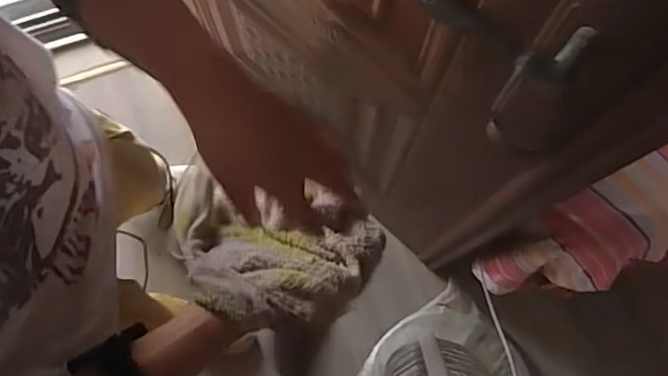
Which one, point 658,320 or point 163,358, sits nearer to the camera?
point 163,358

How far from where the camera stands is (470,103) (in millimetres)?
609

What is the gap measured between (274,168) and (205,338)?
0.159 m

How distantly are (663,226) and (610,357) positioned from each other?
1.747ft

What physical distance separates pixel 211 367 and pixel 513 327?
0.696 m

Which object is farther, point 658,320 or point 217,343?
point 658,320

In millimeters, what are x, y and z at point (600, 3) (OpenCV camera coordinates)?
(172, -119, 349)

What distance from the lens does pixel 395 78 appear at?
2.311ft

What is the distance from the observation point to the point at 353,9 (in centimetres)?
66.6

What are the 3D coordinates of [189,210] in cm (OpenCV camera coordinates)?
(-13.8, 2.1, 51.6)

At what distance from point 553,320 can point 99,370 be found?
3.603 ft

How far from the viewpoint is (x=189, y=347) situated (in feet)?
1.430

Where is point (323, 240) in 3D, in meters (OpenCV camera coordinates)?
(-0.010, 0.047, 0.485)

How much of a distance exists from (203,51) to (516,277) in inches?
29.87

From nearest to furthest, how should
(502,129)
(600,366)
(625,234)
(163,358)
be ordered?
(163,358) < (502,129) < (625,234) < (600,366)

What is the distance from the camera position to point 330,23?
2.363ft

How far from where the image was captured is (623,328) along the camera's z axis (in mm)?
1209

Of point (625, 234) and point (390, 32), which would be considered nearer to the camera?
point (390, 32)

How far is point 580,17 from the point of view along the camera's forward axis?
364 millimetres

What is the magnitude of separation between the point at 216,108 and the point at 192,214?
179 millimetres

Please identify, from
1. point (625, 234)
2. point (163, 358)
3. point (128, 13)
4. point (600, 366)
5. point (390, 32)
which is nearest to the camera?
point (128, 13)

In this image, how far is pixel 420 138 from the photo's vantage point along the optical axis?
2.432ft

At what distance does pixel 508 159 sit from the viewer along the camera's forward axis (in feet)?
1.984
